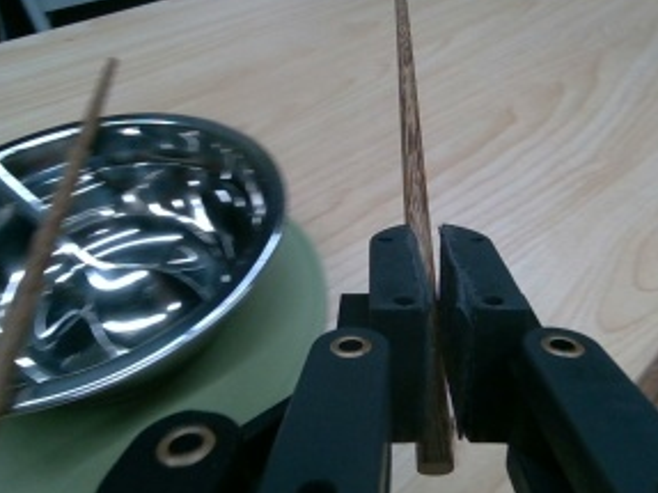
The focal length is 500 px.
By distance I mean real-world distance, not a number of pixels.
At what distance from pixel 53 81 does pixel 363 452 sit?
458mm

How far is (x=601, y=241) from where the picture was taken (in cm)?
26.3

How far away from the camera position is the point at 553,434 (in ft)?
0.189

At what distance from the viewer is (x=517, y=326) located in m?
0.074

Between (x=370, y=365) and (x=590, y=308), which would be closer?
(x=370, y=365)

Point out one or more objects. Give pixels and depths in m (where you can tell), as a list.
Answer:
- green mat (269, 354): 0.228 m
- steel bowl (106, 251)

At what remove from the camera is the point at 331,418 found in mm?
58

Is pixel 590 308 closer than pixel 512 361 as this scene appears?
No

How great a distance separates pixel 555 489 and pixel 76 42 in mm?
544

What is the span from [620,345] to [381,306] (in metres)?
0.195

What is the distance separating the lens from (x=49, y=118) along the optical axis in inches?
14.73

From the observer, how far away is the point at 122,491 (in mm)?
53

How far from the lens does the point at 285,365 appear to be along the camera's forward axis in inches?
8.83

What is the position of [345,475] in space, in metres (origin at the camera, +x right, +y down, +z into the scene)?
(0.002, 0.023, 0.051)

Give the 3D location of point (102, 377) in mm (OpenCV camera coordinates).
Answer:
(-70, 40, 161)

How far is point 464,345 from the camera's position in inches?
3.10

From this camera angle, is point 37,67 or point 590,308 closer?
point 590,308

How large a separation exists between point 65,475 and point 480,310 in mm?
163
